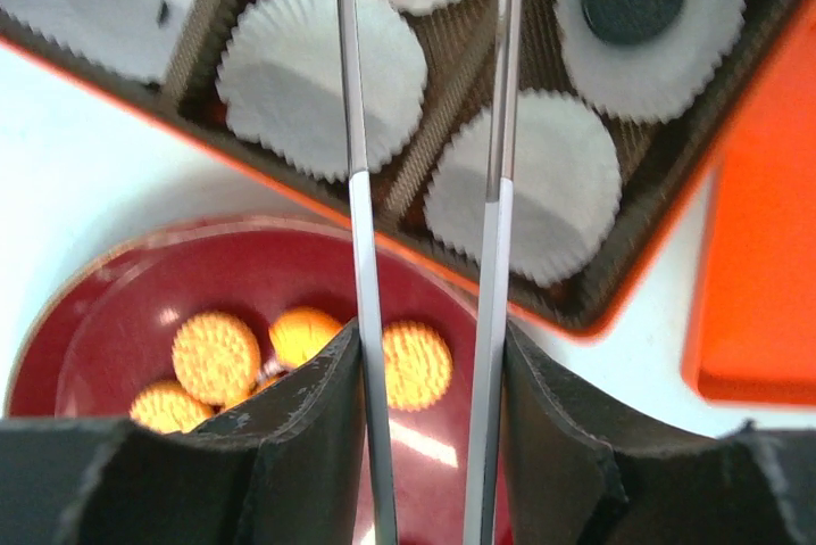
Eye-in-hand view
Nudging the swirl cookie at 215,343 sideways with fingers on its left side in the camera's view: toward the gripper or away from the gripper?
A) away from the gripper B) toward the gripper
B

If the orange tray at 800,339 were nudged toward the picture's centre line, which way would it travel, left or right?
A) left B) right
A

